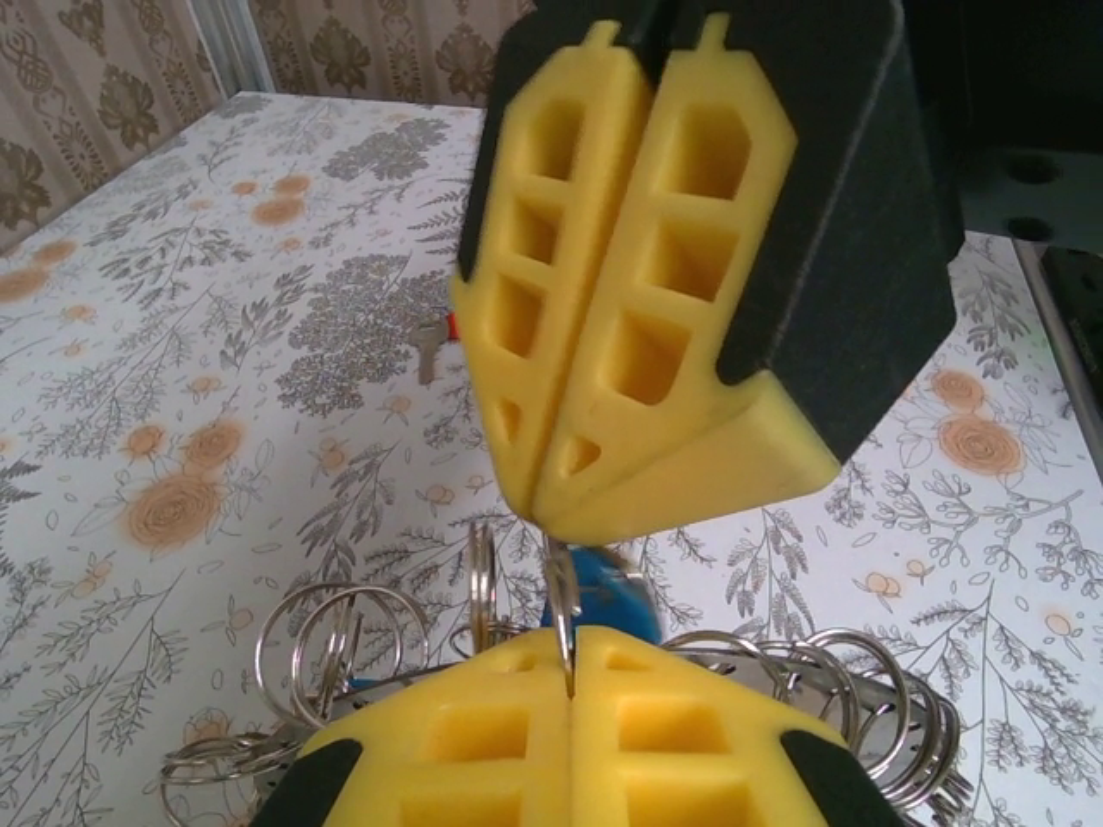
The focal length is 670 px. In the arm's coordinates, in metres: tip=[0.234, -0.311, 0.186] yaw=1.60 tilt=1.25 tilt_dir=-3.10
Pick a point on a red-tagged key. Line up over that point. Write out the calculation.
Red-tagged key: pixel (431, 352)
Spot straight below the gripper: (570, 660)
Error right in the picture ~ -0.085 m
Error up in the picture ~ 0.268 m
Picture right, in the arm's axes = (cos(yaw), sin(yaw)) = (cos(1.60), sin(1.60)) = (-0.029, 1.000)
Picture up, in the arm's axes = (-sin(yaw), cos(yaw)) = (-1.000, -0.029)
Move = error right * picture right + error up * picture up = -0.085 * (-0.029, 1.000) + 0.268 * (-1.000, -0.029) = (-0.266, -0.093) m
New position = tip + move = (0.234, -0.311) + (-0.266, -0.093) = (-0.032, -0.404) m
Length of the move = sqrt((-0.266)**2 + (-0.093)**2) = 0.282 m
Already lined up (within 0.02 m)? 0.282 >= 0.02, so no
